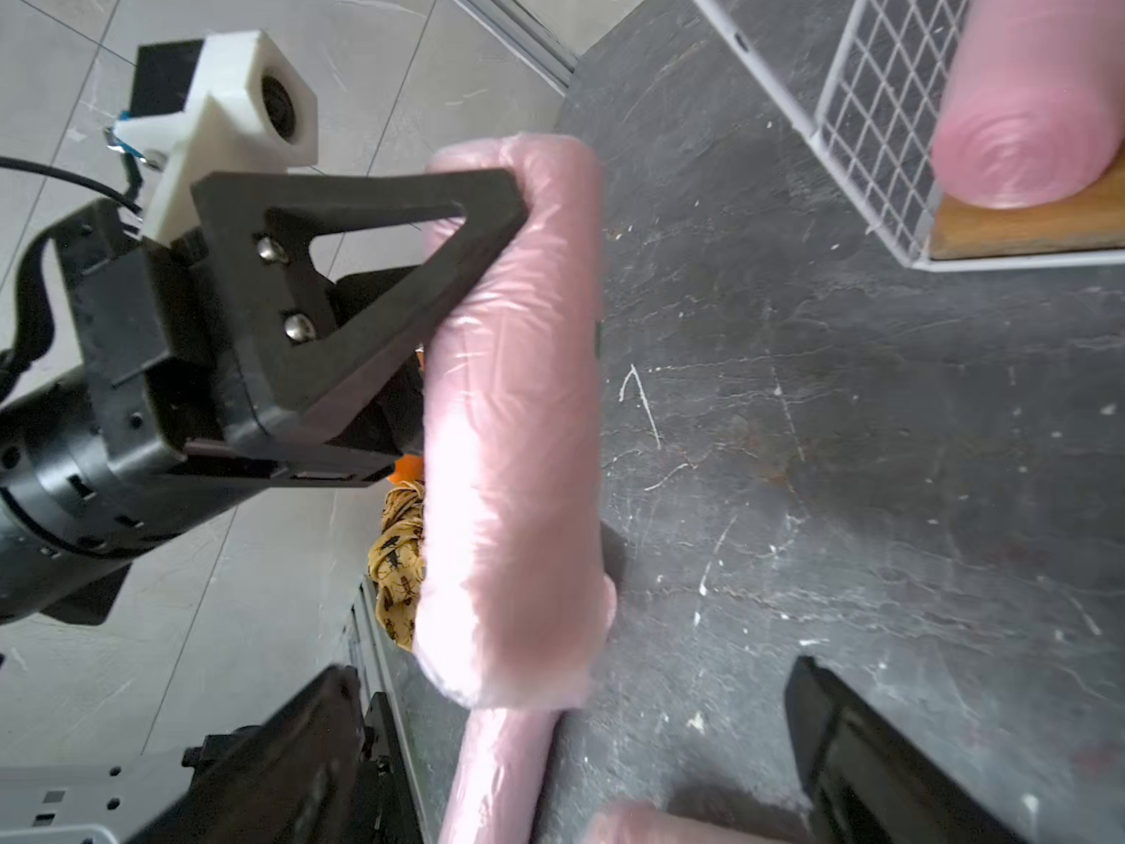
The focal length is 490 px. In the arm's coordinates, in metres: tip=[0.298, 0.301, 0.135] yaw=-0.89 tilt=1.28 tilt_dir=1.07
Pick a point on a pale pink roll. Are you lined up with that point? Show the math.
Pale pink roll: pixel (1062, 36)
Going straight down, the gripper lands at: (882, 728)
Error right in the image ≈ 0.120 m
Error up in the image ≈ 0.133 m
Image right, in the arm's axes = (cos(yaw), sin(yaw)) = (cos(-0.89), sin(-0.89)) = (0.629, -0.777)
Image up, in the arm's axes = (-sin(yaw), cos(yaw)) = (0.777, 0.629)
Move = error right × image right + error up × image up = 0.120 × (0.629, -0.777) + 0.133 × (0.777, 0.629) = (0.179, -0.010) m
Target = tip + move = (0.298, 0.301) + (0.179, -0.010) = (0.477, 0.291) m
Distance to move = √(0.179² + (-0.010)²) = 0.179 m
Lined up (within 0.02 m)? 0.179 ≥ 0.02, so no
